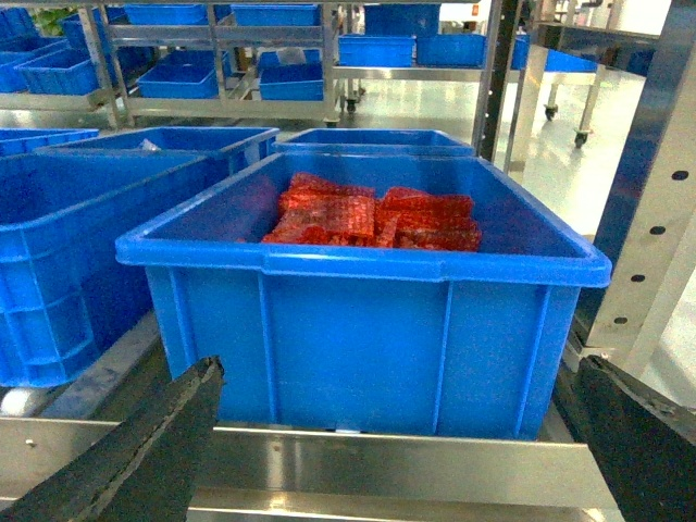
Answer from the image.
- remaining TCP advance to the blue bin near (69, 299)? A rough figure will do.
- ~0.26 m
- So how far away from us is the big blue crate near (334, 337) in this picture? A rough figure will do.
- ~0.33 m
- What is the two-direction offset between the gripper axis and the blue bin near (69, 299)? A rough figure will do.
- 0.29 m left / 0.16 m down
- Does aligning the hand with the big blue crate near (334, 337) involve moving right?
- no
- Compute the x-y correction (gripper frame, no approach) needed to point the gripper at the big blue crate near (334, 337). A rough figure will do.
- 0.03 m left / 0.14 m down
